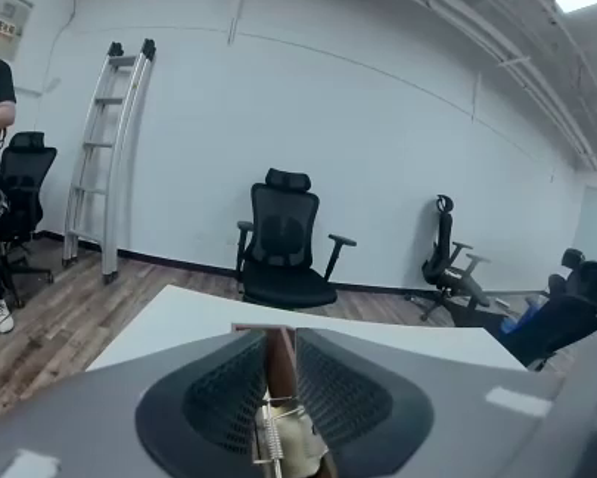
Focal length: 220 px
1. The spot at pixel (220, 52) vs the spot at pixel (478, 145), which is nearer the lens?
spot at pixel (220, 52)
2. What distance separates the spot at pixel (385, 161) from the camera? Give it in m.
7.40
3. Between the spot at pixel (437, 226) and the spot at pixel (199, 316), how far is it? Give it in m.
9.48
4. Which is at a greater distance from the camera, the spot at pixel (184, 49) or the spot at pixel (437, 226)?
spot at pixel (437, 226)
5. What's the depth to the spot at pixel (98, 235)? Give it in m.
6.01
